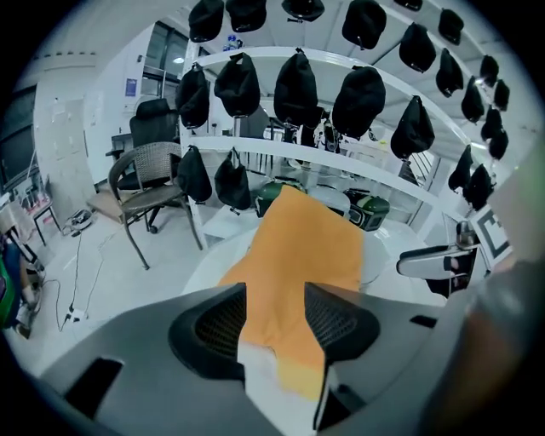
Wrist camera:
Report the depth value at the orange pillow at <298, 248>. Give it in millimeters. 310mm
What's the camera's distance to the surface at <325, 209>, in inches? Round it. 18in
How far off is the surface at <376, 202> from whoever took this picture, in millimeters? 768mm
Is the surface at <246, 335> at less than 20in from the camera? yes
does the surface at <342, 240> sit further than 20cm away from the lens yes
